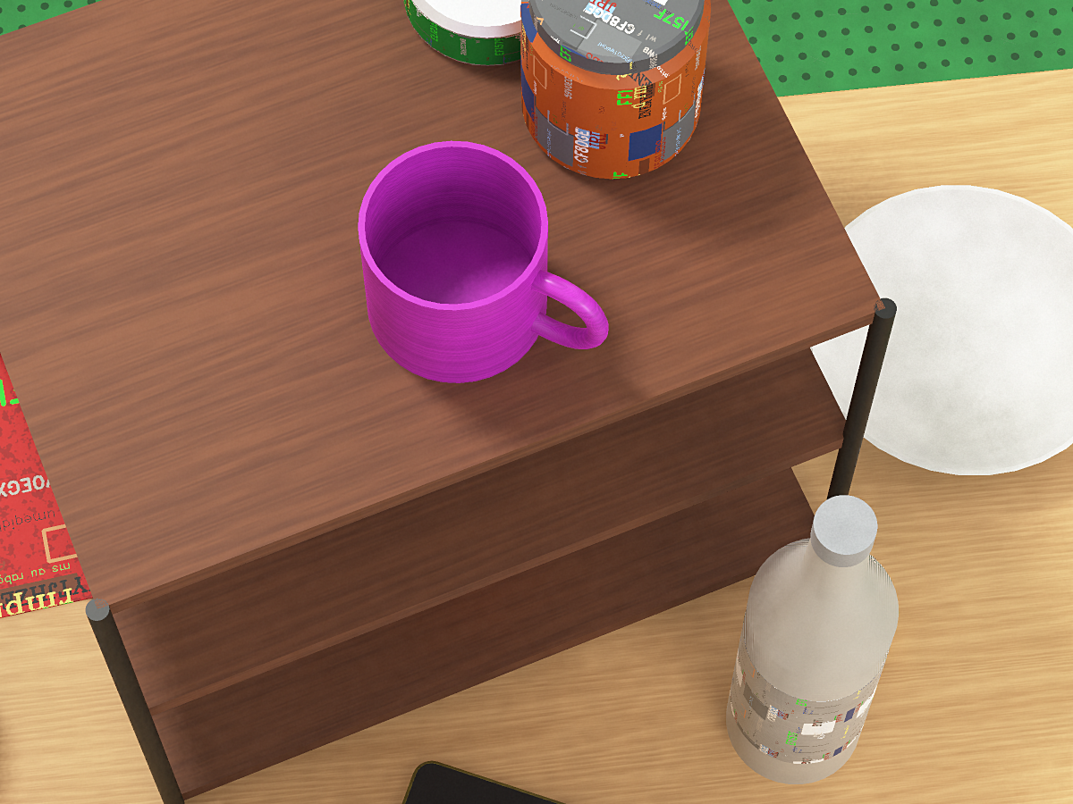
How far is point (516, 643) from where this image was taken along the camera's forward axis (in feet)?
5.48

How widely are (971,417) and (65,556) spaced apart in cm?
53.1

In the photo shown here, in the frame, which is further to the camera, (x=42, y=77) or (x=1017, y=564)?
(x=1017, y=564)

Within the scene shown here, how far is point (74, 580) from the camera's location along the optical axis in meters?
1.70

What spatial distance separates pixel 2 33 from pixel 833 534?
1612 millimetres

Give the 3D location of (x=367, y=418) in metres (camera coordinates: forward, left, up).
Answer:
(1.390, 0.079, -0.008)

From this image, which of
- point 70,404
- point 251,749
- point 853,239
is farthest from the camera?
point 853,239

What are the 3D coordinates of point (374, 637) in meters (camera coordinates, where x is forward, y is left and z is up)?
(1.672, 0.091, -0.133)

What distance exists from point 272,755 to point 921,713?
0.36m

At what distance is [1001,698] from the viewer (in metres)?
1.67

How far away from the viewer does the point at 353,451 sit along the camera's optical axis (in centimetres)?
138.4

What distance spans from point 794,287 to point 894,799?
0.37 meters

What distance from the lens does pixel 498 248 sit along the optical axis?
4.664 feet

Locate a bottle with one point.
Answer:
[812,648]

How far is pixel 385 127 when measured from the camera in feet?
4.76

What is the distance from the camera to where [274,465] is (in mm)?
1381

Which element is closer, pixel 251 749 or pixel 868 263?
pixel 251 749

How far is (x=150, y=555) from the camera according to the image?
4.471 ft
